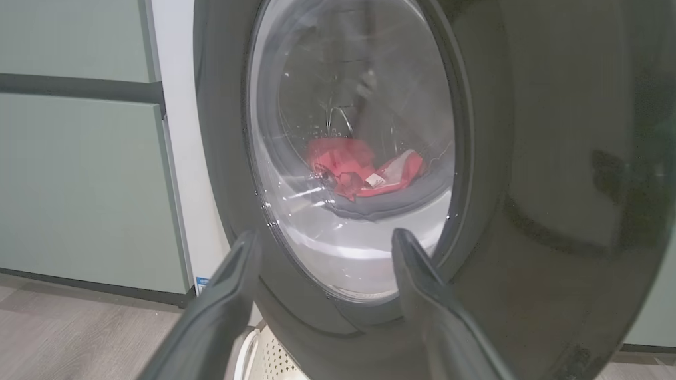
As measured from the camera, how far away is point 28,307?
28.81 inches

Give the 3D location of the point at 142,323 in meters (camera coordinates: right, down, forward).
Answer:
(-0.456, 0.308, 0.720)

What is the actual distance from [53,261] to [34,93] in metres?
0.370

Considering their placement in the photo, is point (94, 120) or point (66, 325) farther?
point (66, 325)

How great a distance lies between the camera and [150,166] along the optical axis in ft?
1.843

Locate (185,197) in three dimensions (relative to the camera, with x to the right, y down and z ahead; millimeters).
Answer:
(-266, 13, 567)

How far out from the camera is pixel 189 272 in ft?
2.146

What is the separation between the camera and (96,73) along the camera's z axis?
50.3 centimetres

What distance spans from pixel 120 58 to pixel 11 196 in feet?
1.313

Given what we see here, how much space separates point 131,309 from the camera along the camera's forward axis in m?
0.755

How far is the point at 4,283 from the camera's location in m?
0.795

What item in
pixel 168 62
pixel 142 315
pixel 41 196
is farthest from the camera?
pixel 142 315

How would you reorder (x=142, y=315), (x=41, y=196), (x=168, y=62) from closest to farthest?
1. (x=168, y=62)
2. (x=41, y=196)
3. (x=142, y=315)

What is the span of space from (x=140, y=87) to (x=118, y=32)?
7.6 cm

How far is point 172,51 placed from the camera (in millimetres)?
468

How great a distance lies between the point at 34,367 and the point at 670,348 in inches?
53.74

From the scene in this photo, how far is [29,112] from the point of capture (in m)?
0.541

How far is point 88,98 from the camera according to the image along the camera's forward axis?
0.525 m

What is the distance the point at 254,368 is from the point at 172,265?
0.283 metres

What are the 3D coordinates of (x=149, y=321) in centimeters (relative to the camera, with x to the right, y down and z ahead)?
(-44.3, 30.6, 72.9)

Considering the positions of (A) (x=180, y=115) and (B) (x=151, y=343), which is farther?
(B) (x=151, y=343)

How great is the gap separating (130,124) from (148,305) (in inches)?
18.61

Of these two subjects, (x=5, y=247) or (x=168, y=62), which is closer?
(x=168, y=62)
